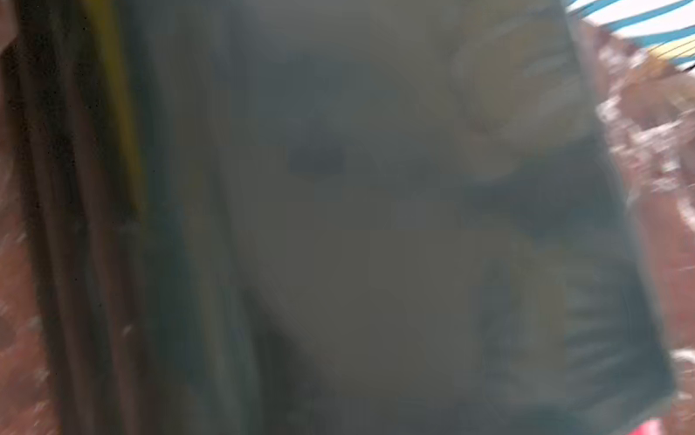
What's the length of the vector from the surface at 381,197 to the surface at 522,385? I get 6.5 centimeters.
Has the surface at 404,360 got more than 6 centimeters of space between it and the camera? yep
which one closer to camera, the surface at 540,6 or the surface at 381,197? The surface at 381,197 is closer.
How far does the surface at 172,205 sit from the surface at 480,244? I'd say 8.7 centimeters.
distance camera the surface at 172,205 14.0 centimeters.
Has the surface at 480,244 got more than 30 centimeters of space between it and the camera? nope
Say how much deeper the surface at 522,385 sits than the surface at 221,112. Just about 2.3 centimeters.
